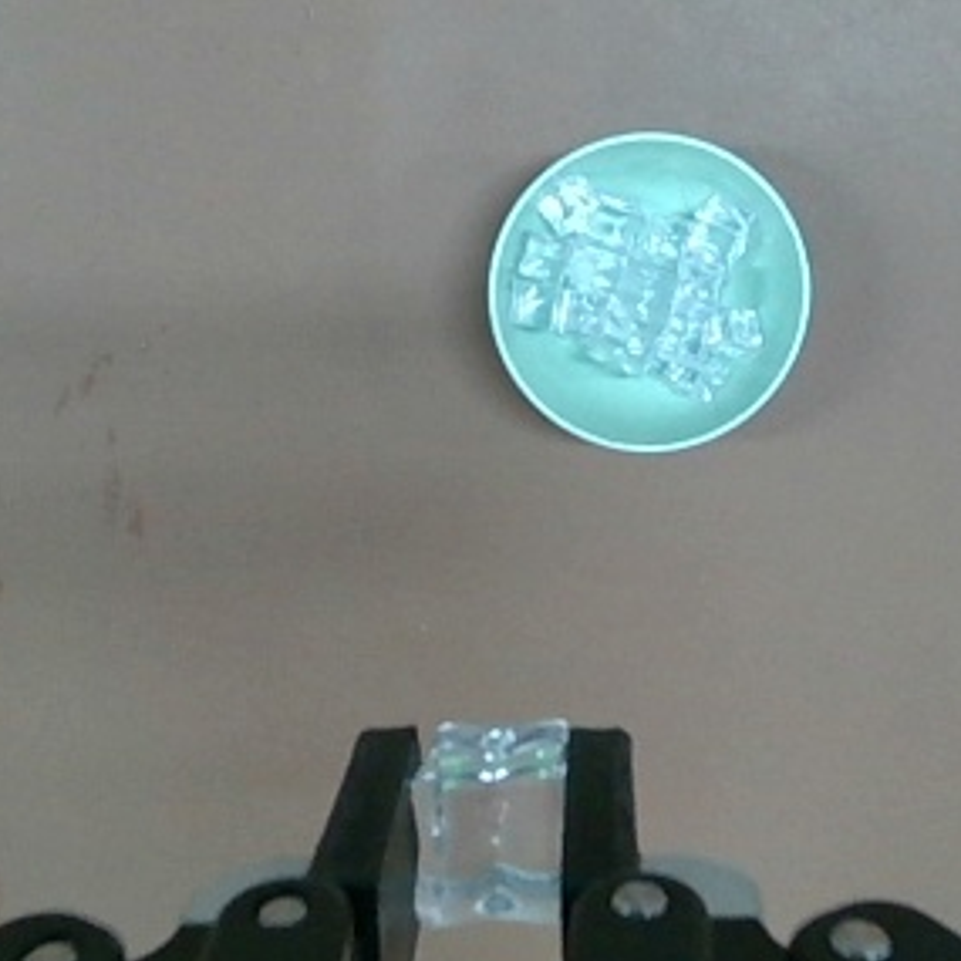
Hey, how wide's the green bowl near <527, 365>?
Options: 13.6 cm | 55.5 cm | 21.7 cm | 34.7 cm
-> 13.6 cm
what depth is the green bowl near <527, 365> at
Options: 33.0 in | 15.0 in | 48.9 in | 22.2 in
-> 22.2 in
